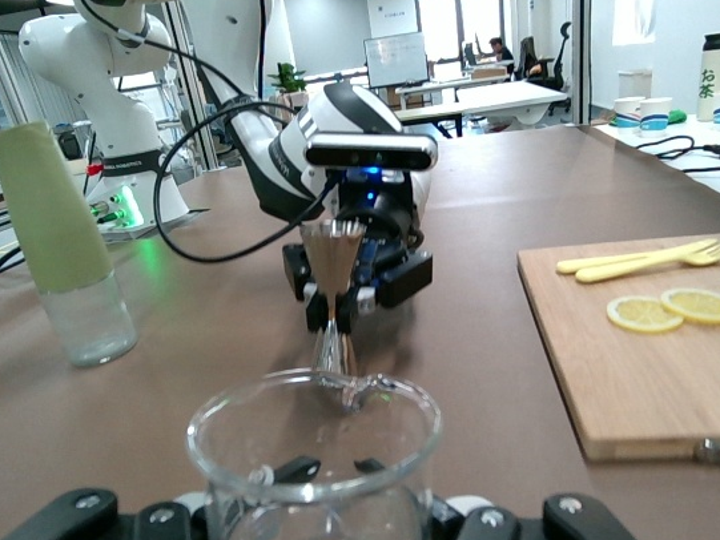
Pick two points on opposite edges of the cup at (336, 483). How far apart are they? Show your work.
True size ≈ 4.8 cm
Edges: (208, 483), (429, 483)
Size in the image = 429 − 208 = 221 px
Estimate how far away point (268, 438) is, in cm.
14.9
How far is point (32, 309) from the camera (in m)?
0.698
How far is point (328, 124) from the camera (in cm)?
52.5
